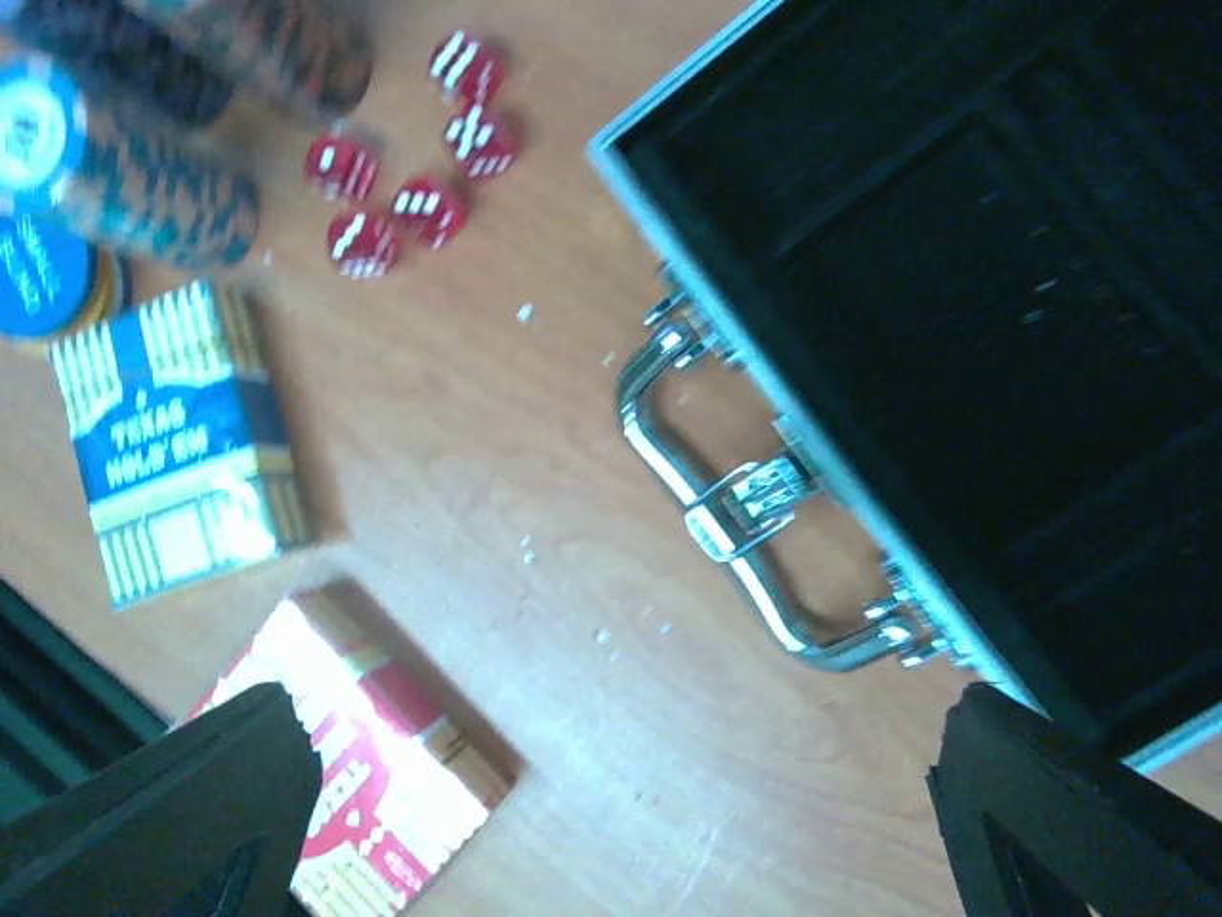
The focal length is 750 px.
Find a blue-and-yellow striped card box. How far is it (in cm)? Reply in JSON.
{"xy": [180, 440], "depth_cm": 23.4}
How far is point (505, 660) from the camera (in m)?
0.234
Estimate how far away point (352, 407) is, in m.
0.246
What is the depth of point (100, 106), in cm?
19.3
